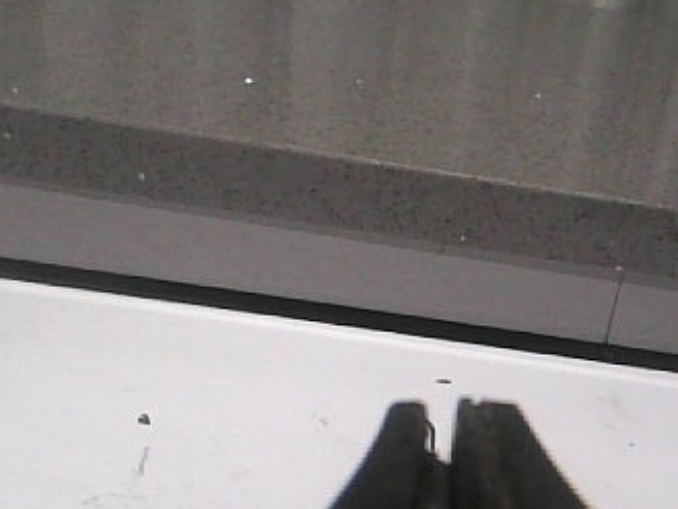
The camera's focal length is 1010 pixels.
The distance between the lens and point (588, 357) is 56.2 cm.
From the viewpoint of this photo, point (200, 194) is 54.2 cm away.
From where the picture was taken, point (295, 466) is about 43.9 cm away.
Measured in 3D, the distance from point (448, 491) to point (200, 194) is 44.3 cm.
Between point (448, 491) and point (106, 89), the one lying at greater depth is point (106, 89).
